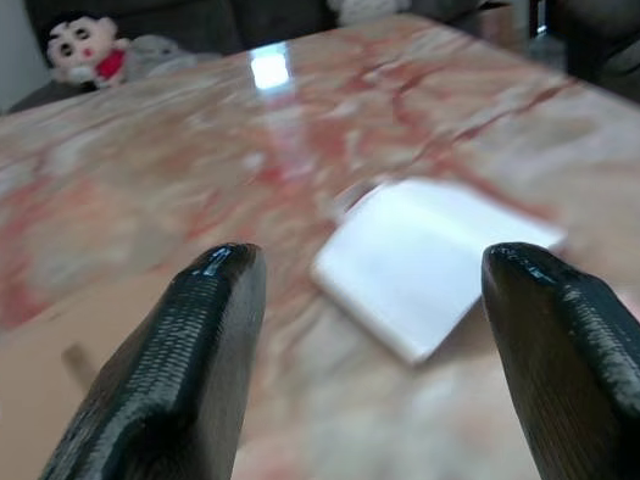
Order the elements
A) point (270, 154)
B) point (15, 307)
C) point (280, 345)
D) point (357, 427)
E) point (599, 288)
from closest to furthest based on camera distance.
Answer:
point (599, 288), point (357, 427), point (280, 345), point (15, 307), point (270, 154)

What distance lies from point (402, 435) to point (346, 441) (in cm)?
2.1

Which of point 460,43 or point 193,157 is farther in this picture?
point 460,43

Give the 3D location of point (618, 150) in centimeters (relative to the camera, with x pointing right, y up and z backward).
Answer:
(18.9, 5.7, -30.5)

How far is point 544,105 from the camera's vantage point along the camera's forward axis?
0.385 m

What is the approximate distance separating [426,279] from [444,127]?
211 mm

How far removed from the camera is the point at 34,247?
374mm

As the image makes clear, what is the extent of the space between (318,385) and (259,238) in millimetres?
128

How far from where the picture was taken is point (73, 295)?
30.5 cm

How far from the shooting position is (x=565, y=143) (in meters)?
0.328

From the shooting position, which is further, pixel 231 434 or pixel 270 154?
pixel 270 154

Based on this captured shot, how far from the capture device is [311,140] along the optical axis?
42.8 centimetres

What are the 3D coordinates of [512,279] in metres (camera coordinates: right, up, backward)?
(0.034, -0.007, -0.086)

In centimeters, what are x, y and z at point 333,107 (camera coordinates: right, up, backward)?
(1.3, 13.1, -48.7)

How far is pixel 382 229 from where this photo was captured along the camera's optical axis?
245 millimetres

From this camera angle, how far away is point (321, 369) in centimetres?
21.4

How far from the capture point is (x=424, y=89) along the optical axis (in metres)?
0.474

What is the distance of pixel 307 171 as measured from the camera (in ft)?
1.237

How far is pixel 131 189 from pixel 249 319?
1.225 ft

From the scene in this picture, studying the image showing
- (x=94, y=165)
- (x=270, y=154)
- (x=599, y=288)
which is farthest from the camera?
(x=94, y=165)

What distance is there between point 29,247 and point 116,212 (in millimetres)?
65

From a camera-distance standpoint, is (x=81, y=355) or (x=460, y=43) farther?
(x=460, y=43)

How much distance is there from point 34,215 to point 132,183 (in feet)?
0.272
